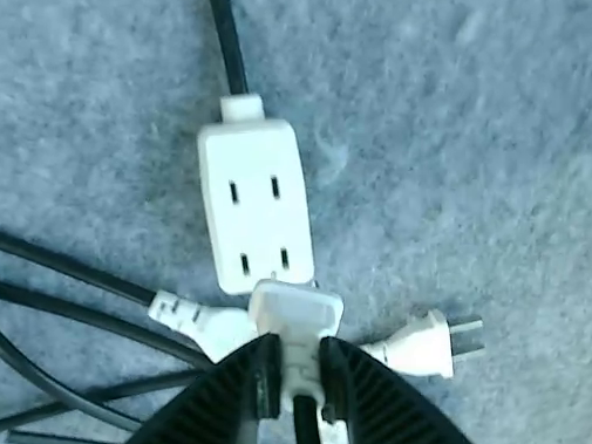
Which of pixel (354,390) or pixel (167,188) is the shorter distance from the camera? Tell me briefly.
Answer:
I'd say pixel (354,390).
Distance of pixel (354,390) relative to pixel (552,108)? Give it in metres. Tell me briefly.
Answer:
They're about 0.139 m apart.
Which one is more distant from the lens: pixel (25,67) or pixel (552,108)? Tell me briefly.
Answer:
Pixel (552,108), I'd say.
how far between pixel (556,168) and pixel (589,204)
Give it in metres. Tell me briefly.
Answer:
Roughly 0.024 m.
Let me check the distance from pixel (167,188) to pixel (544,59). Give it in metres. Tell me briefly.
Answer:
About 0.135 m.
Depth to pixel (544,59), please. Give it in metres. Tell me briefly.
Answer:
It's 0.181 m away.
